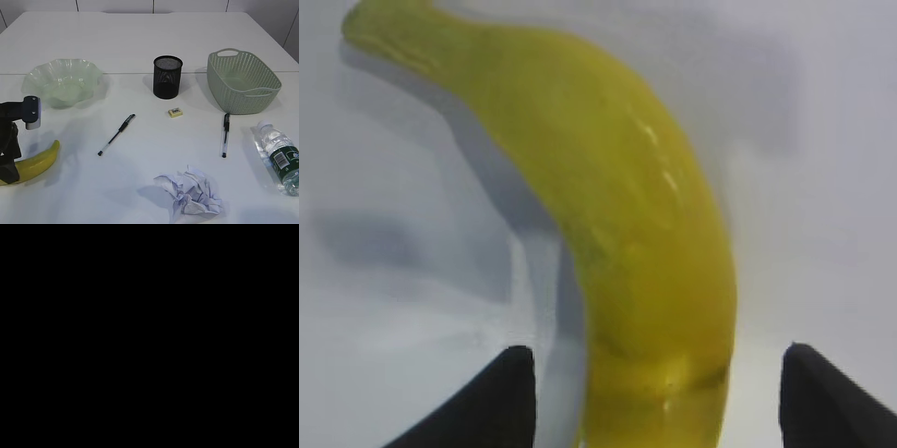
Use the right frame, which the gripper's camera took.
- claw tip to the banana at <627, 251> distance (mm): 31
